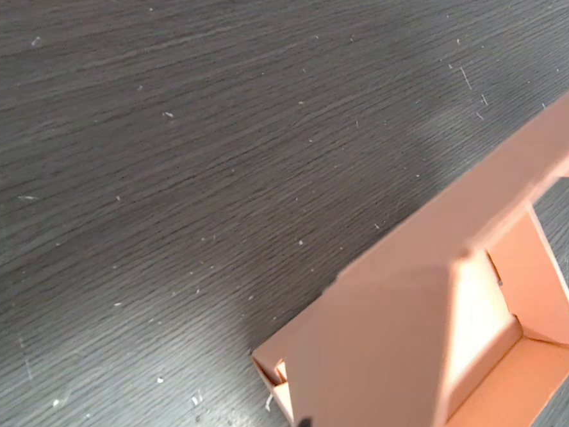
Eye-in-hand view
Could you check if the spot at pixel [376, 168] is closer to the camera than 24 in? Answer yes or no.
yes

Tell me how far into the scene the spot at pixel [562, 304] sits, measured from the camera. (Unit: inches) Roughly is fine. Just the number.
9

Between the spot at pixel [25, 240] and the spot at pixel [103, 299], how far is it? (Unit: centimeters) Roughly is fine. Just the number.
3

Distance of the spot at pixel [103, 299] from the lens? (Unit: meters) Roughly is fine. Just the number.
0.18

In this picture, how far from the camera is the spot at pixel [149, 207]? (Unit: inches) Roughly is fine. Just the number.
7

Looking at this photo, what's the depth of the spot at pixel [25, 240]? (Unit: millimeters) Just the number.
167

